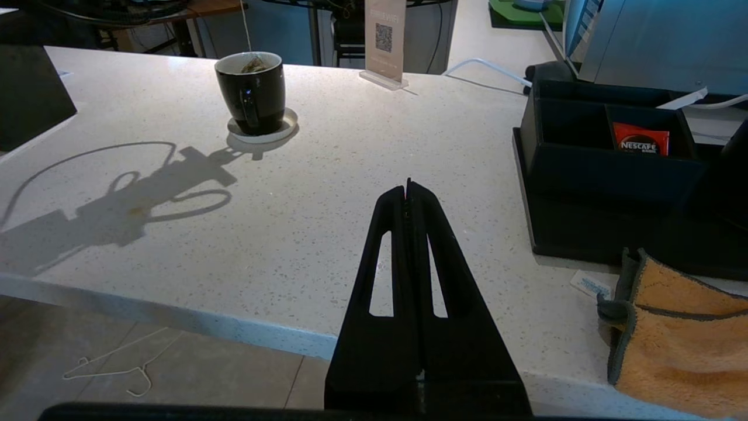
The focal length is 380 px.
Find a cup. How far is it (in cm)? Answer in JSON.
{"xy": [250, 91], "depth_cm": 48.9}
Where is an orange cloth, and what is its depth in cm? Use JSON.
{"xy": [684, 333], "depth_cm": 27.0}
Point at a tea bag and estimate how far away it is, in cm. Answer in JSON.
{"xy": [252, 65], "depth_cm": 52.0}
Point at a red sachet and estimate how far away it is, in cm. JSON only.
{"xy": [640, 141], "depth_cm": 44.3}
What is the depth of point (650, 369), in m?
0.26
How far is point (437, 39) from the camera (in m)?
1.69
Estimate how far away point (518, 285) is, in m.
0.34
